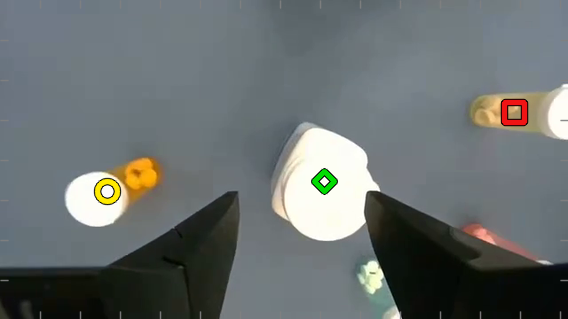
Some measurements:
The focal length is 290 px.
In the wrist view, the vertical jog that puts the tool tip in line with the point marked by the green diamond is 0.3 inches up.
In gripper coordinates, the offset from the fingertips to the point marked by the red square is 5.0 inches to the right, 1.0 inches up and 2.7 inches forward.
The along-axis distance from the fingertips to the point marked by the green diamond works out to 0.5 inches.
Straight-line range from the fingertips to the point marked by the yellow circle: 3.9 inches.
